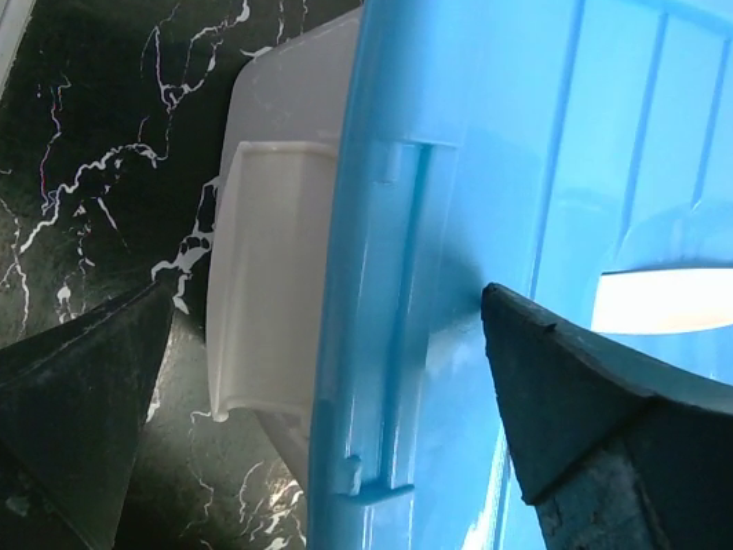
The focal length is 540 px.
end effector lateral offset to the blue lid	right by 67 millimeters
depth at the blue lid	153 millimeters
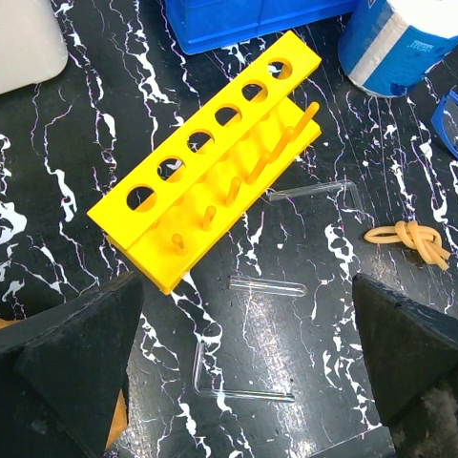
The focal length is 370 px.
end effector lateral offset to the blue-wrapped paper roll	right by 137 millimeters
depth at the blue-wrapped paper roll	350 millimeters
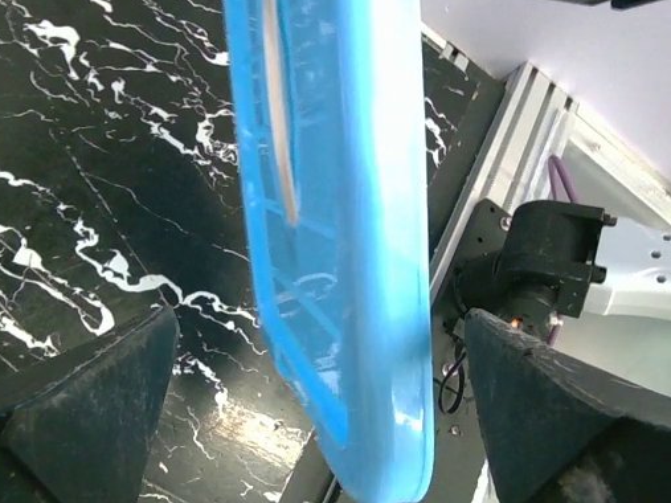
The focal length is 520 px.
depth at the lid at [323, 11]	139 millimeters
